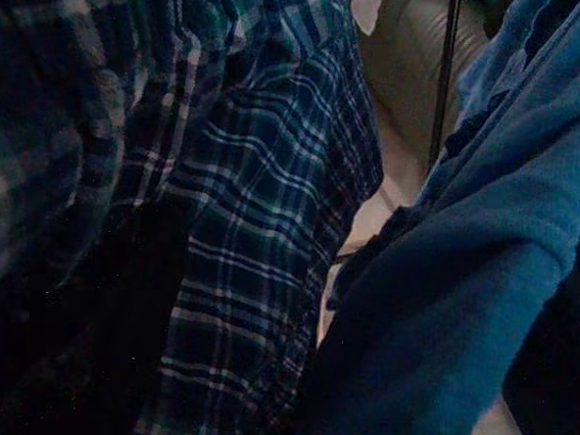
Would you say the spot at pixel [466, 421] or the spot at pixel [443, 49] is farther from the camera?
The spot at pixel [443, 49].
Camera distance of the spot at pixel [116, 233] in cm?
8.0 cm.
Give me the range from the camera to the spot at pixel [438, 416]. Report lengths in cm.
6.5 cm.
